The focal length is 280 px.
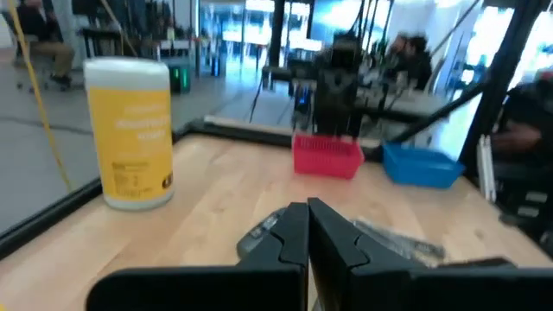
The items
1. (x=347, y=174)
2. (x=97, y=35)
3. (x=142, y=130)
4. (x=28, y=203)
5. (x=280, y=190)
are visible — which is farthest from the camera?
(x=97, y=35)

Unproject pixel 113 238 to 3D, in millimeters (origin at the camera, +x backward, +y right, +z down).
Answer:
(-372, -221, 106)

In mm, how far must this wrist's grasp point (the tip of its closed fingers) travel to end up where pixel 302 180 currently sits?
474

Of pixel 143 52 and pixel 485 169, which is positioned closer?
pixel 485 169

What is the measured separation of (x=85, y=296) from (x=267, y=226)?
0.212 m

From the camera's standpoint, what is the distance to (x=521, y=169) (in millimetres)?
695

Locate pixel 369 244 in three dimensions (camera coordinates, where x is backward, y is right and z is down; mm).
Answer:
(-69, 22, 21)

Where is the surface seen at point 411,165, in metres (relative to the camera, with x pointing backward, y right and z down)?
(-0.590, 0.281, 0.014)

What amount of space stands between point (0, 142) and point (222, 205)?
3280 millimetres

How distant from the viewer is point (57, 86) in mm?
4120

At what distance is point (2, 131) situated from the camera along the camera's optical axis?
9.201ft

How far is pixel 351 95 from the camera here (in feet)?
1.649

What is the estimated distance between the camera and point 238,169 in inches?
23.53

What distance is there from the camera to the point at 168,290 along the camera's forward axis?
1.44 inches

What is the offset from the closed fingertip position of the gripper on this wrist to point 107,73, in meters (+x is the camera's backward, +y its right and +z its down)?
(-0.241, -0.226, -0.126)

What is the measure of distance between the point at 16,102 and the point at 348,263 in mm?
5038

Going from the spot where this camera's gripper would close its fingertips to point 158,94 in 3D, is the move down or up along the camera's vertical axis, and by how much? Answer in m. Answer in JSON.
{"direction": "up", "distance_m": 0.108}

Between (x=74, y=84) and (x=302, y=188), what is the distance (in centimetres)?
514.8

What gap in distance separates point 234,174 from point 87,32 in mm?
4654

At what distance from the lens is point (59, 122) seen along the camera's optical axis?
3.089m

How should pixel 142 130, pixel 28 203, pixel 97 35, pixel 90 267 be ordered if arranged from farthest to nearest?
pixel 97 35, pixel 28 203, pixel 142 130, pixel 90 267

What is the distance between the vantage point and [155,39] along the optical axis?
4.179 metres

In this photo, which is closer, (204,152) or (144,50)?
(204,152)

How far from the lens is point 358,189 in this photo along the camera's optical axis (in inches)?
22.46

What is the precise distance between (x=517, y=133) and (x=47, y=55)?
5.145 meters

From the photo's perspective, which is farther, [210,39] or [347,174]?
[210,39]

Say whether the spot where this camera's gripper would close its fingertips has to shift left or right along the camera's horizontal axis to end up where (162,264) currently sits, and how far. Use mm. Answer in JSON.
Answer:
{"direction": "left", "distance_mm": 152}
